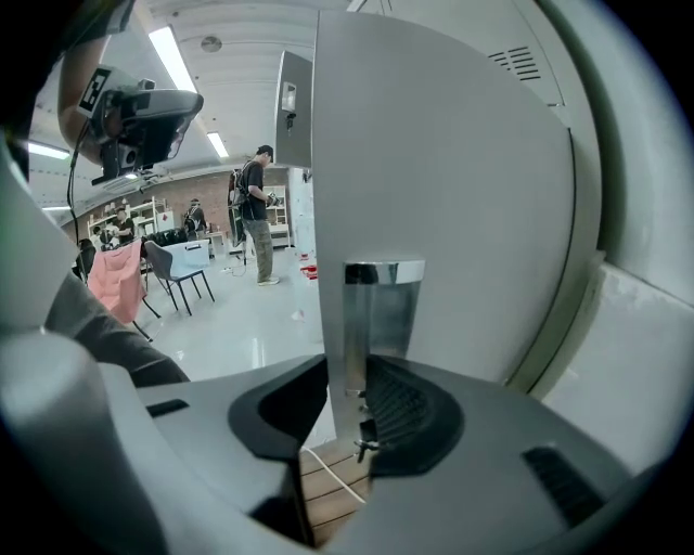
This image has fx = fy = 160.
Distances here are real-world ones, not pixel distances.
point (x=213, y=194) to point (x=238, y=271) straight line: 7.7 ft.
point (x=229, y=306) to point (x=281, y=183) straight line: 11.5 ft.
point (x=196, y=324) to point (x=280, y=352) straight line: 3.2 ft.
